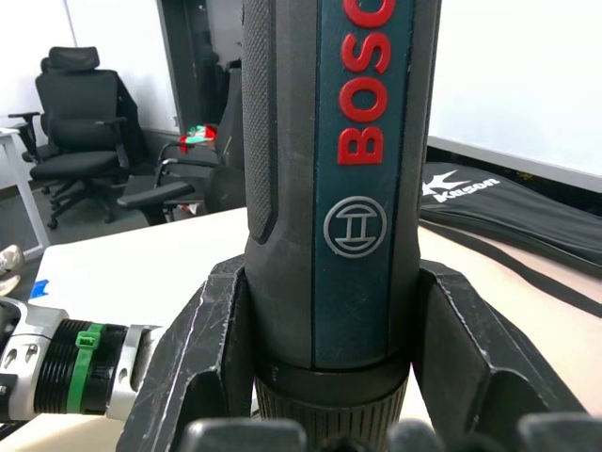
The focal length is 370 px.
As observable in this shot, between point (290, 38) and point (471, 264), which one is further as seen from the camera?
point (471, 264)

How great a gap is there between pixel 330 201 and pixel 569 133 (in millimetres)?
751

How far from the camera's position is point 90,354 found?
221 mm

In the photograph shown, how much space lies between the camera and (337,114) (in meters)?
0.061

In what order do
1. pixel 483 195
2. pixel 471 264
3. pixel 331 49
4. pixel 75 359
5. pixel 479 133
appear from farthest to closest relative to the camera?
pixel 479 133 → pixel 483 195 → pixel 471 264 → pixel 75 359 → pixel 331 49

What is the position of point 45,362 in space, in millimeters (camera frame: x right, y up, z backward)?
(-150, -83, -212)

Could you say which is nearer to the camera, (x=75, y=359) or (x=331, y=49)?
(x=331, y=49)

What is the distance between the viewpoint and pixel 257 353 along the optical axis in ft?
0.259

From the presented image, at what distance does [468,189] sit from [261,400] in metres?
0.636

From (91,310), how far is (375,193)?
1.515 feet

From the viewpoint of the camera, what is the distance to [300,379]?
7.5cm

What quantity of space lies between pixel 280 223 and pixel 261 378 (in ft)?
0.120

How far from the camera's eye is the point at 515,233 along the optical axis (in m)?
0.486

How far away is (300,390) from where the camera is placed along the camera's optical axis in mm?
76

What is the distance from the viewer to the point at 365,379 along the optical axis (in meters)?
0.075

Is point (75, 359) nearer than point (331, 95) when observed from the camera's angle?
No

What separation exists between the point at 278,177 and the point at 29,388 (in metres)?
0.229

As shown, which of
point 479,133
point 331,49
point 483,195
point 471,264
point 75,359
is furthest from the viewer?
point 479,133

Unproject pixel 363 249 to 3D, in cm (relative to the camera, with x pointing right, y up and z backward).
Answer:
(1.1, -0.5, -6.7)

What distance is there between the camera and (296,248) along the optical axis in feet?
0.220

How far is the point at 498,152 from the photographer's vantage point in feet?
2.476

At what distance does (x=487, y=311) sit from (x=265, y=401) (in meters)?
0.051

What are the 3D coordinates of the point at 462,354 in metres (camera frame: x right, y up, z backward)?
(0.027, -0.023, -0.062)
